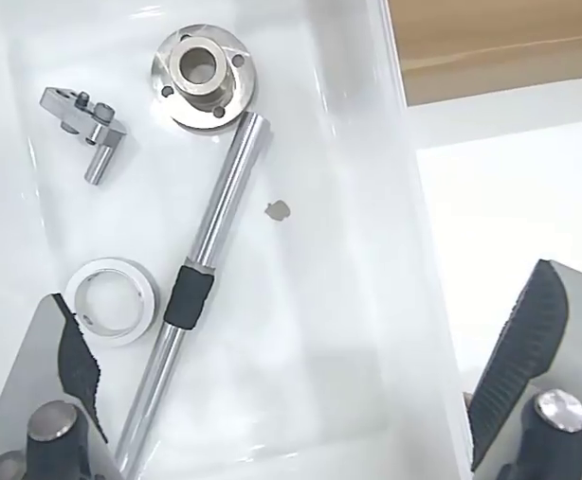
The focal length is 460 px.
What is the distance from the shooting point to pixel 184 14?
0.255 m

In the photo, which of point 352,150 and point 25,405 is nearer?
point 25,405

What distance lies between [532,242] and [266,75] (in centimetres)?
18.4

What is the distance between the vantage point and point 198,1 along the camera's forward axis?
0.254m

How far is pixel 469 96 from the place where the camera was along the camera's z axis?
25.7 cm

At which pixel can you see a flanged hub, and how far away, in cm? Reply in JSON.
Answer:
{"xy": [201, 75], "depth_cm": 24.6}

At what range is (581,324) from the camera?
0.267ft

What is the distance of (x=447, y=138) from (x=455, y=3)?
0.079m

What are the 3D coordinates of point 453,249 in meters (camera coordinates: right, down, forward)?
(0.094, 0.007, 0.261)

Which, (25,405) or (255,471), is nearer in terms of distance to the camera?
(25,405)

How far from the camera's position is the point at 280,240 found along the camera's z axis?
261 mm

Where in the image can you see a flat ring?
(115, 298)

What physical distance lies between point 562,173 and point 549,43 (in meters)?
0.095

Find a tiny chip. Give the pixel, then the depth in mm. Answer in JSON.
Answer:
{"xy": [277, 208], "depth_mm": 260}

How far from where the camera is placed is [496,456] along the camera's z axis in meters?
0.075

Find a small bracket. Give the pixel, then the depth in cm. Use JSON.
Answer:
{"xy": [89, 133], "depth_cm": 24.4}

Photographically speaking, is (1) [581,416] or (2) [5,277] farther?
(2) [5,277]

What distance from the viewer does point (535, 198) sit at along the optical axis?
0.260m

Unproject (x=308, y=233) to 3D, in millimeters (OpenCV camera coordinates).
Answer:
(9, -2, 261)

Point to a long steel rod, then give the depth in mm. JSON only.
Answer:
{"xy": [216, 194], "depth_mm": 256}

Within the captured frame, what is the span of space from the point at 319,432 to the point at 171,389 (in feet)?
0.291

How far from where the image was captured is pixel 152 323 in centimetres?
26.0
